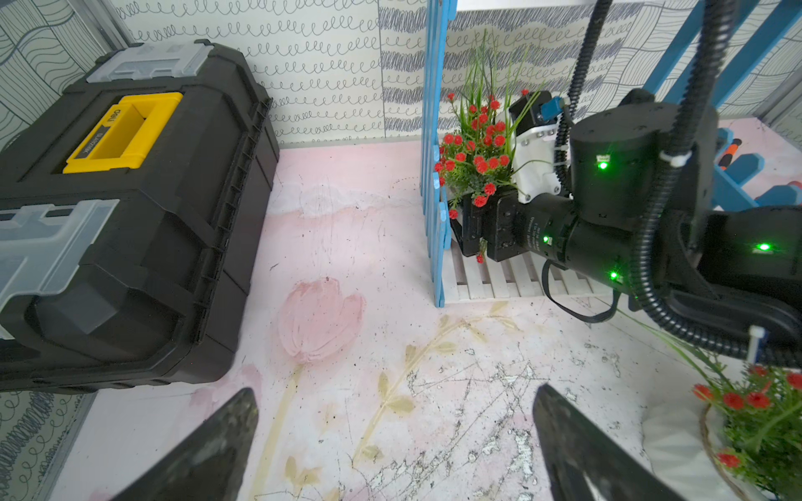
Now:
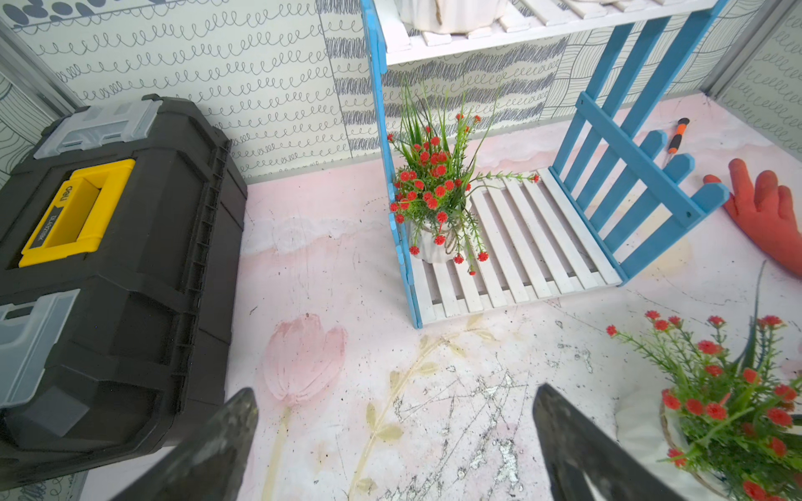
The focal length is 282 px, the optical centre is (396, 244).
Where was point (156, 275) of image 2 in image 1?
[190, 204]
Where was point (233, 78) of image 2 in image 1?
[283, 37]
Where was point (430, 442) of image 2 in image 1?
[442, 421]
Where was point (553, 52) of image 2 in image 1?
[606, 53]
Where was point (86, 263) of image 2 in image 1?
[127, 177]
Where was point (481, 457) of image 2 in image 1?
[495, 444]
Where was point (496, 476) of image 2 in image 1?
[509, 465]
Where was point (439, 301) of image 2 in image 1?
[464, 282]
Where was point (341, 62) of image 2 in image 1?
[390, 35]
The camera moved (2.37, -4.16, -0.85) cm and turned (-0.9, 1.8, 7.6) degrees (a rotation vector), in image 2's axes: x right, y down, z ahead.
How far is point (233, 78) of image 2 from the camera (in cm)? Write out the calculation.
In image 1: (283, 37)
Lens distortion: small, but non-square pixels can throw off triangulation
Estimated depth ≈ 43.7 cm
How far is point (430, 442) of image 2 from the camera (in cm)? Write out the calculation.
In image 1: (442, 421)
Lens distortion: small, but non-square pixels can throw off triangulation
Estimated depth ≈ 30.6 cm
